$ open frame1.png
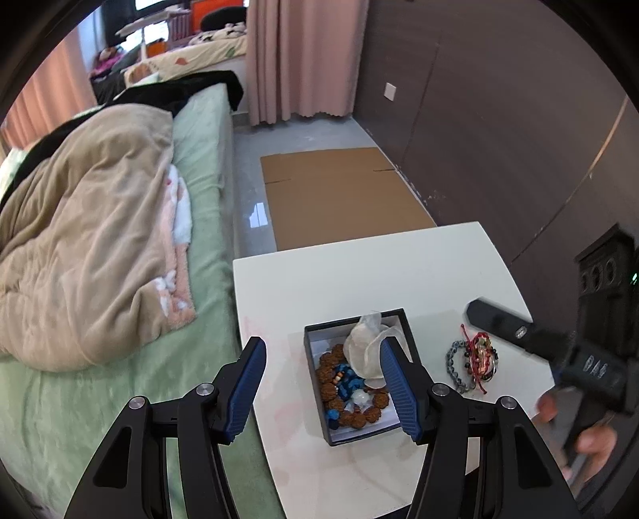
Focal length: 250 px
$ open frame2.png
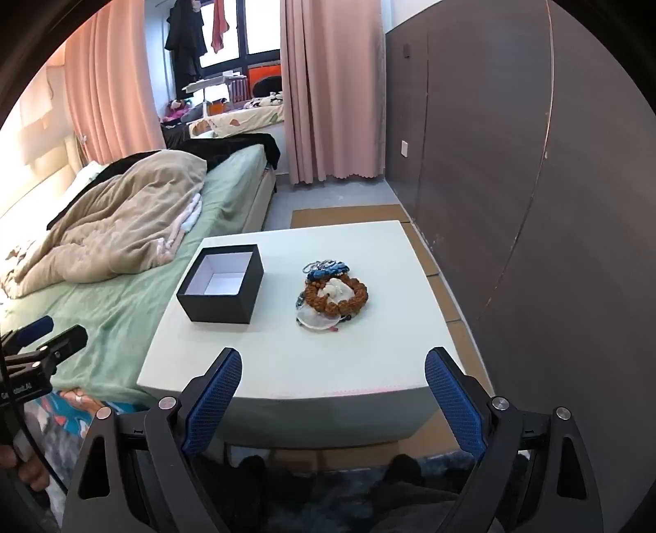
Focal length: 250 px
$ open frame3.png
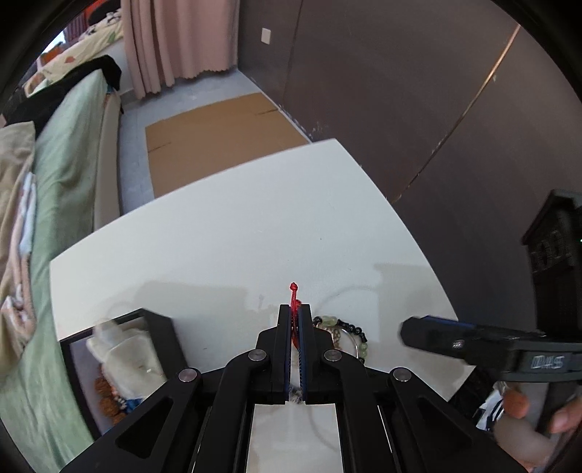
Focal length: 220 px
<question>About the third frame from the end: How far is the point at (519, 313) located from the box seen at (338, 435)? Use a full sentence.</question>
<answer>Measured in 3D, the distance from the point at (519, 313) to the box seen at (338, 435) is 34.8 cm.</answer>
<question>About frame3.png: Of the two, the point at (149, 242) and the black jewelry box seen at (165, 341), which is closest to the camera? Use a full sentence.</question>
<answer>Out of the point at (149, 242) and the black jewelry box seen at (165, 341), closest to the camera is the black jewelry box seen at (165, 341).</answer>
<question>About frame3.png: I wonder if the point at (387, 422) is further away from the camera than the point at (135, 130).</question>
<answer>no</answer>
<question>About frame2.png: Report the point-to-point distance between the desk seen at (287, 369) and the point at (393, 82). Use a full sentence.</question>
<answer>Going straight from the desk seen at (287, 369) to the point at (393, 82) covers 178.4 cm.</answer>
